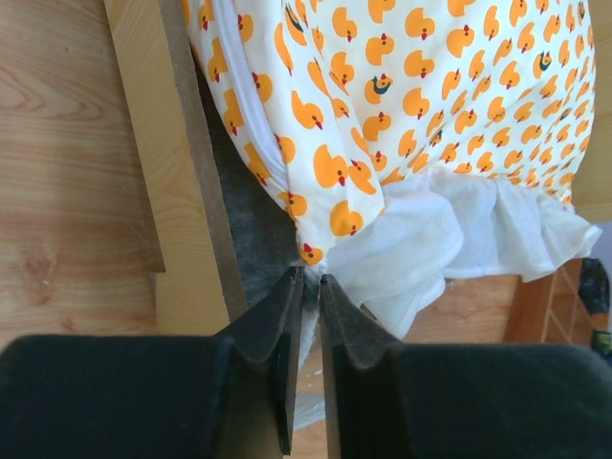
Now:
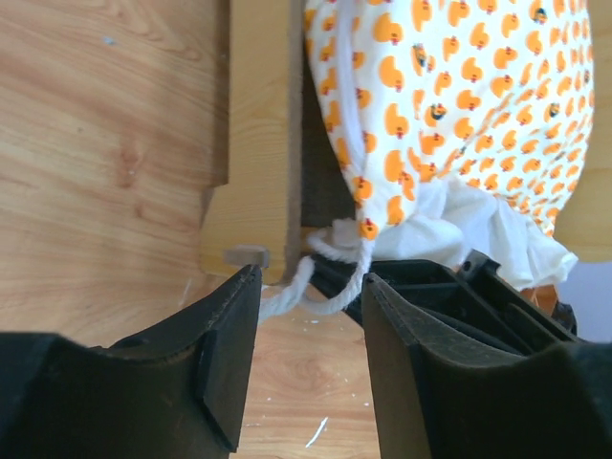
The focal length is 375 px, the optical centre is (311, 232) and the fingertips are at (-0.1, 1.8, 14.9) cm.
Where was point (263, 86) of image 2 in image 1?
[167, 155]
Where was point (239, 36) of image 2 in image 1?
[128, 85]
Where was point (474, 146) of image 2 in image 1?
[454, 127]
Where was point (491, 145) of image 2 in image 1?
[475, 121]
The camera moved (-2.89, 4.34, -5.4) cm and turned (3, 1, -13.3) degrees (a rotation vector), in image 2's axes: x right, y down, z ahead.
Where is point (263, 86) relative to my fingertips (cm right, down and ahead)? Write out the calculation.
Match in image 1: (167, 155)
Lens distortion: small
Without the rotation = (167, 155) rotated by (-3, -1, 13.3) degrees = (180, 143)
Parallax in x = 180 - 263 = -83 px
Pixels from centre = 180 - 311 = -131 px
Depth = (focal length * move right - pixels from centre * move ahead) / parallax = (375 * (-2.89) - (-131) * (-5.4)) / (-83) = (-1083.75 - 707.4) / (-83) = -1791.15 / (-83) = 21.6 cm
Right of the camera = (x - centre x) * depth / focal length = (263 - 311) * 21.6 / 375 = -2.8 cm
Down from the camera = (y - centre y) * depth / focal length = (86 - 232) * 21.6 / 375 = -8.4 cm
From the fingertips = (right, down, depth) - fingertips = (-2.8, -8.4, 21.6) - (-0.1, 1.8, 14.9) = (-2.7, -10.2, 6.7) cm
Would the fingertips close on that exact spot? no
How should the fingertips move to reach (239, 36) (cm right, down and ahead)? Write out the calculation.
Match in image 1: (128, 85)
Lens distortion: small
Without the rotation = (128, 85) rotated by (-3, -1, 13.3) degrees = (160, 68)
Parallax in x = 160 - 239 = -79 px
Pixels from centre = 160 - 311 = -151 px
Depth = (focal length * move right - pixels from centre * move ahead) / parallax = (375 * (-2.89) - (-151) * (-5.4)) / (-79) = (-1083.75 - 815.4) / (-79) = -1899.15 / (-79) = 24.0 cm
Right of the camera ≈ -4.7 cm
Down from the camera ≈ -12.7 cm
From the fingertips = (right, down, depth) - fingertips = (-4.7, -12.7, 24.0) - (-0.1, 1.8, 14.9) = (-4.6, -14.5, 9.1) cm
Would the fingertips close on that exact spot? no
